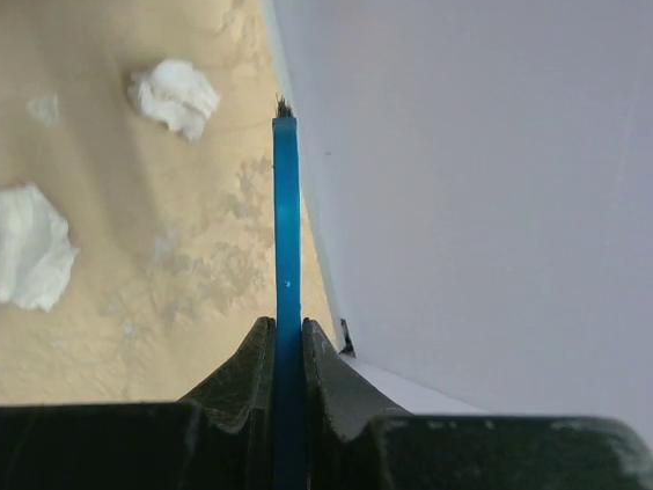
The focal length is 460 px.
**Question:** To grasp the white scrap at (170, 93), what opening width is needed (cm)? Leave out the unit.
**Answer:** 5.4

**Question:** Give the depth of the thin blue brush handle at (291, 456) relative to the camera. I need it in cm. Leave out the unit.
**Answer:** 10.5

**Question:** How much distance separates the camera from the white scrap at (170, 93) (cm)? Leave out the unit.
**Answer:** 27.6

